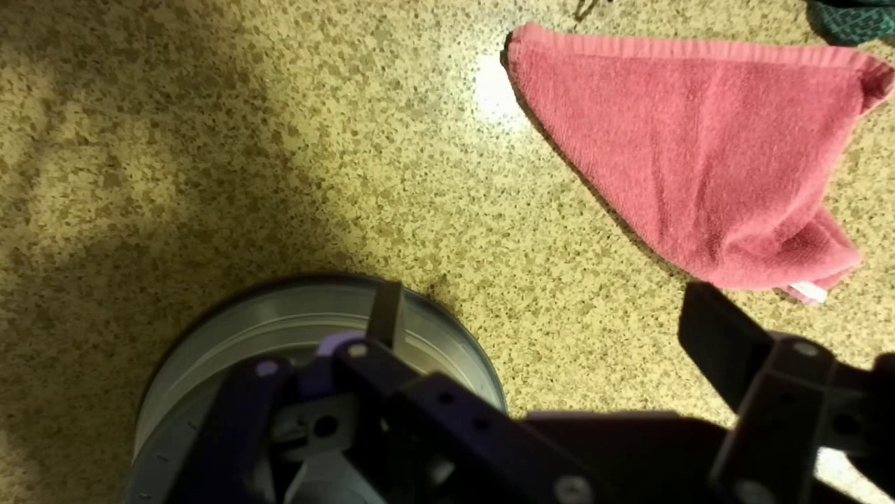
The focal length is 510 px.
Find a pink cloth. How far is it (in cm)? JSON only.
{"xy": [700, 127], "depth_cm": 35.2}
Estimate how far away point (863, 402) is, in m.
0.110
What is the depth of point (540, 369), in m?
0.382
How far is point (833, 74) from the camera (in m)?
0.362
